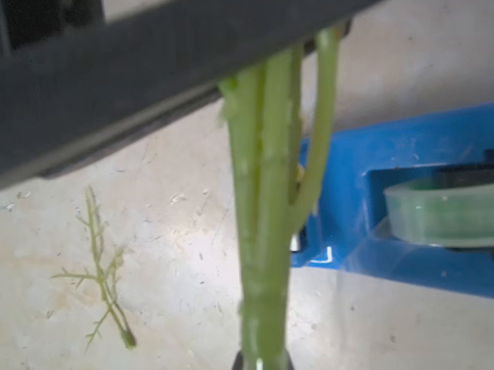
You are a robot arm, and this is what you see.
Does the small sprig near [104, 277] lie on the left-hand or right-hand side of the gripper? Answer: Left.
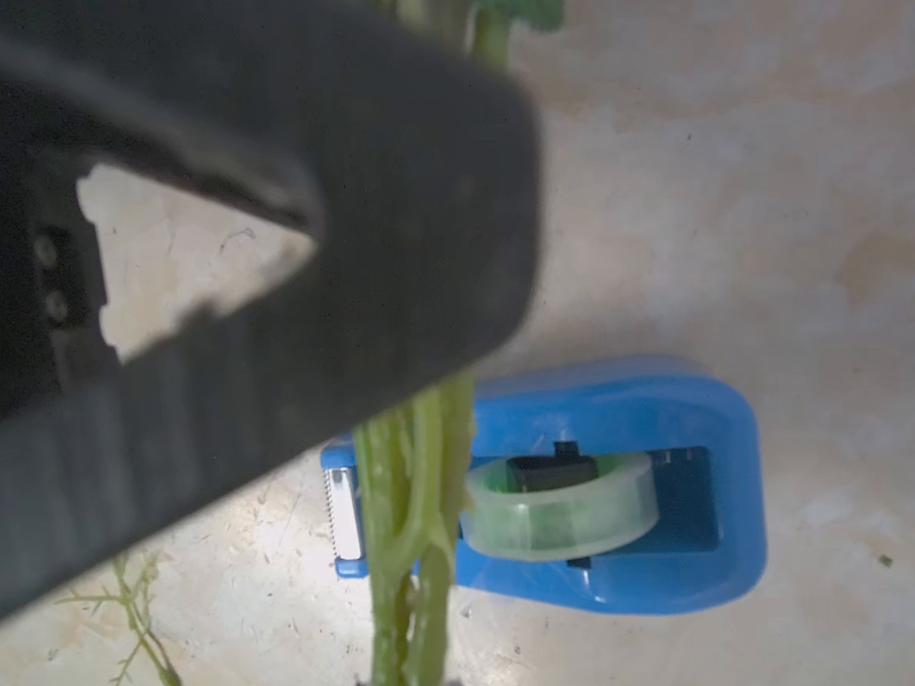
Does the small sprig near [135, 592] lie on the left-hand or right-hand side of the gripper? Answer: Left.
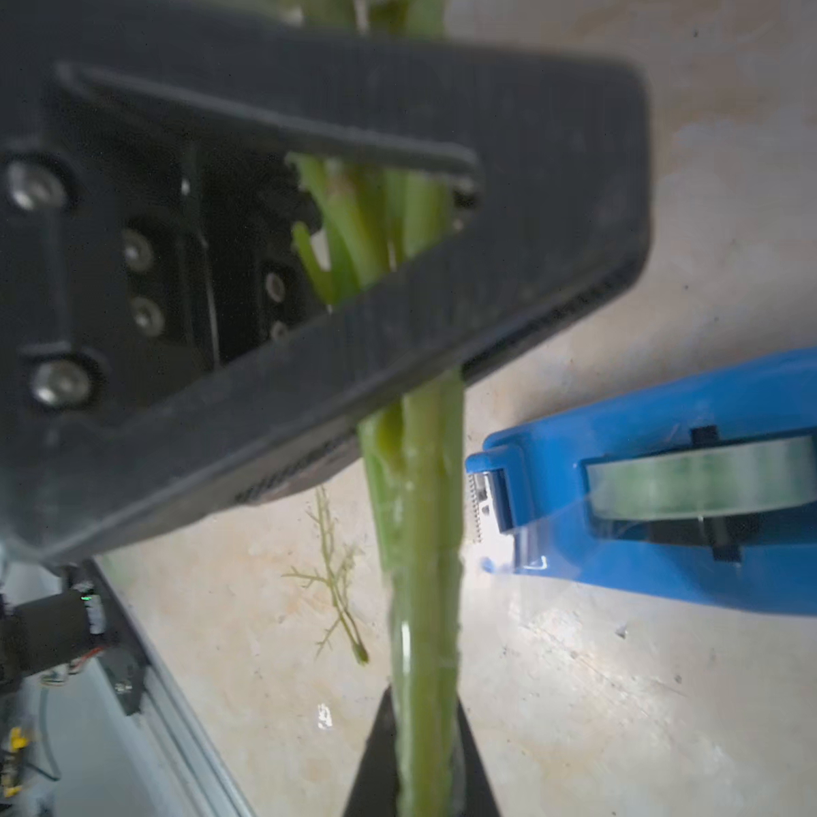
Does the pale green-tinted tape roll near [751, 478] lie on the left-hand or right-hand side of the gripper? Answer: Right.
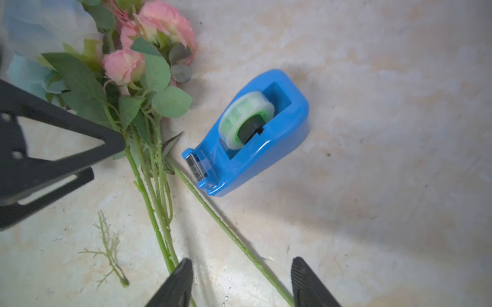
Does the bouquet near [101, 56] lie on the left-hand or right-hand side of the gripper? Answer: Left.
